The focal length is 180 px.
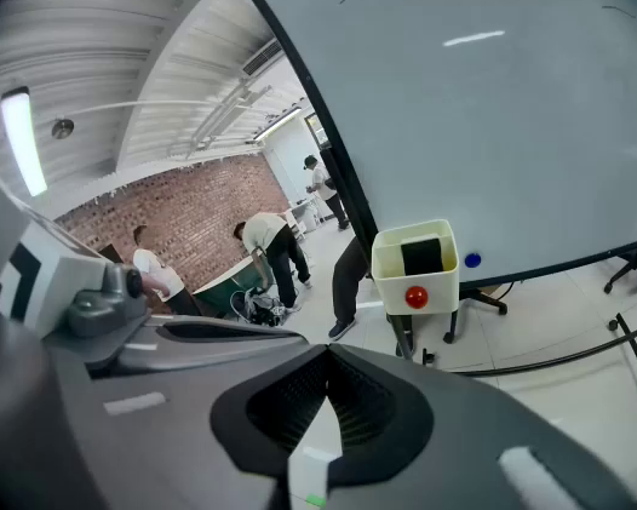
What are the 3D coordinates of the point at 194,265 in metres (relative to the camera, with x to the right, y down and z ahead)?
(-1.913, 0.169, 2.530)

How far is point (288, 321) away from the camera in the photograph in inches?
71.61

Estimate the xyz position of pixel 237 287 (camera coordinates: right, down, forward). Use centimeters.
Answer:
(-103.0, 41.7, 222.4)

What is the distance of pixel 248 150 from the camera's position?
12.591 feet

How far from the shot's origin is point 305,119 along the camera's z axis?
11.187ft

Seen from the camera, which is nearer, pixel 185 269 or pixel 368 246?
pixel 368 246

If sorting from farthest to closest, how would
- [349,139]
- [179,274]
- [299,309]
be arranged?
[179,274]
[299,309]
[349,139]

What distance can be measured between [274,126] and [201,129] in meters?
1.630

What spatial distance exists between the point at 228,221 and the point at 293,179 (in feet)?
6.276

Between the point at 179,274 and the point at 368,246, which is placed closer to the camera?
the point at 368,246

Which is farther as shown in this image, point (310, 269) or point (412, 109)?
point (310, 269)

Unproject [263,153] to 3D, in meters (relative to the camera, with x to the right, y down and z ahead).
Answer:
(-1.405, -2.558, 4.177)

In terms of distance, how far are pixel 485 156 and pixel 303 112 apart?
434.8 centimetres

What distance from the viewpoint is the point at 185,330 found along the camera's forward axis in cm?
9.4

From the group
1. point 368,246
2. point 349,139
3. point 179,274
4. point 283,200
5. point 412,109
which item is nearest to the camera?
point 412,109

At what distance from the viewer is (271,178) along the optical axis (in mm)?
4349

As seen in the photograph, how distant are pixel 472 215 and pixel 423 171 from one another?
0.361 feet

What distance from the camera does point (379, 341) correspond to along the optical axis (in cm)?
115.3

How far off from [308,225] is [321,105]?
155.13 inches

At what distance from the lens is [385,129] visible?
0.738 ft

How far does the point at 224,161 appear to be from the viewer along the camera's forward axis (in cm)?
330.6

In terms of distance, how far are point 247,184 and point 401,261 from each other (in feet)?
13.510

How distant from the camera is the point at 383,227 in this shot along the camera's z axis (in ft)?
1.022
